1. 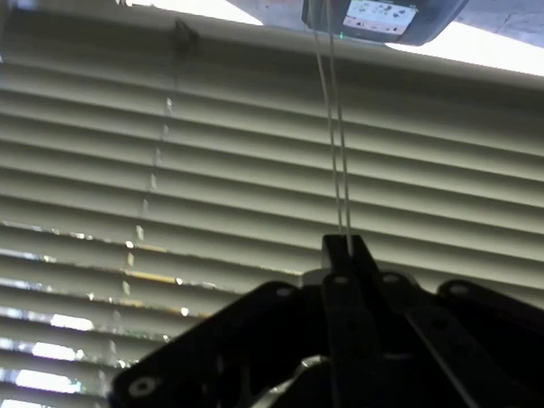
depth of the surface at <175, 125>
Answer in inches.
about 14.2 inches

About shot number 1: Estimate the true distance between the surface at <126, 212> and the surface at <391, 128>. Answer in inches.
about 9.3 inches

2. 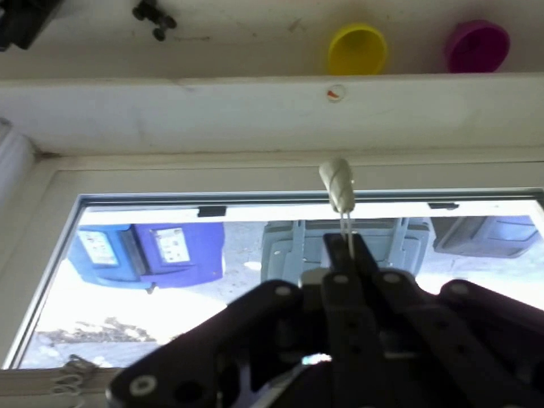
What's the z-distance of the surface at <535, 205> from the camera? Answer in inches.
about 16.7 inches

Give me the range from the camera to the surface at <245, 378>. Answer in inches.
about 4.2 inches

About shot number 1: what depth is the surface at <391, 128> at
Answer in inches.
about 14.1 inches

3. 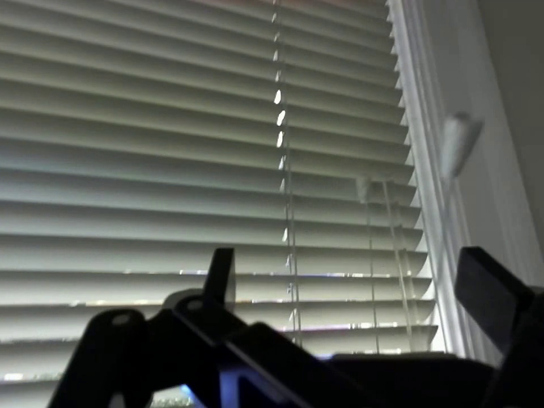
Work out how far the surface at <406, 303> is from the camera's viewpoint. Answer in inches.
about 13.6 inches

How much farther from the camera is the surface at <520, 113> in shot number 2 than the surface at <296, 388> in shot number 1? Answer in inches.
13.1 inches

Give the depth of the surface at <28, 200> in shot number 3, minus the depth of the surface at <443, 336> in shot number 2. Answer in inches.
6.7 inches

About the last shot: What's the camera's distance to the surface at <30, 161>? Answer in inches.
about 10.6 inches

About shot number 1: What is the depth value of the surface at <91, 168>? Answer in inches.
about 14.0 inches

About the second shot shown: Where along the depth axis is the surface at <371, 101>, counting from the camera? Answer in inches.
about 16.2 inches

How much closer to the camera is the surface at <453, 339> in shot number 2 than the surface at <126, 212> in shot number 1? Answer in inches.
10.1 inches

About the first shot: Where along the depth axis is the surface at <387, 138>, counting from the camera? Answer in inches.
about 14.0 inches

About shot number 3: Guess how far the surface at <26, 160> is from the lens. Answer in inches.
about 10.6 inches

